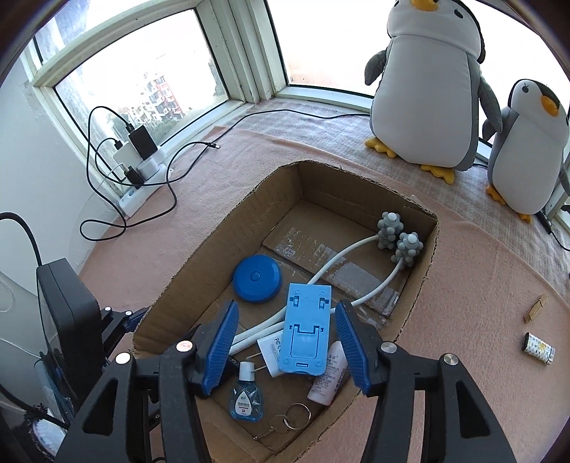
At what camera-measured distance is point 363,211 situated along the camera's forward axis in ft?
0.73

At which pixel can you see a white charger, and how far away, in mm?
[271,353], 163 mm

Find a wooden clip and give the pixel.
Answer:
[534, 308]

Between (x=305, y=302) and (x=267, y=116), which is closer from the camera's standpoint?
(x=305, y=302)

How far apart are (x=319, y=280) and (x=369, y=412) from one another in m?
0.14

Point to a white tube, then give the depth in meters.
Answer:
(330,378), 0.148 meters

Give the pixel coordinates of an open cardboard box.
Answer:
[424, 256]

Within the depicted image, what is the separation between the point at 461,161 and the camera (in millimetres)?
224

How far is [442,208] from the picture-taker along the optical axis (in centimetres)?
22.9

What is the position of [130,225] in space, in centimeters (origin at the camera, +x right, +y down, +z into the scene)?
(-28.7, -4.2, 33.0)

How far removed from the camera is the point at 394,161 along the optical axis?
0.29m

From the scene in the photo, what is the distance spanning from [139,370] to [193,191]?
1.078 ft

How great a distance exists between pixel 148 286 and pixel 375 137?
415mm

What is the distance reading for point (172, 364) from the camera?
0.06 m

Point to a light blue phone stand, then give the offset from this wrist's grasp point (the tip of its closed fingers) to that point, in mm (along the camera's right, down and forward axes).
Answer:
(306,335), offset (15, 33, 35)

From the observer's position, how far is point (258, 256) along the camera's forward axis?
0.23 metres

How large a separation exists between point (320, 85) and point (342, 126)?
0.18 meters

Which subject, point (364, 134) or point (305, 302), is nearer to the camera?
point (305, 302)

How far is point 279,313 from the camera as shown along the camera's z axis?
192 mm

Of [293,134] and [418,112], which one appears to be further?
[293,134]

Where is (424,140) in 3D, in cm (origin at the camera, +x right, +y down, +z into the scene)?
(18.9, -14.8, 23.2)

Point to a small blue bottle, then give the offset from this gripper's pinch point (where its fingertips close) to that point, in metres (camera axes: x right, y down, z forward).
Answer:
(246,395), offset (-0.035, 0.088, 0.024)

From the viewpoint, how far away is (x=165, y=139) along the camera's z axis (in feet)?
1.38
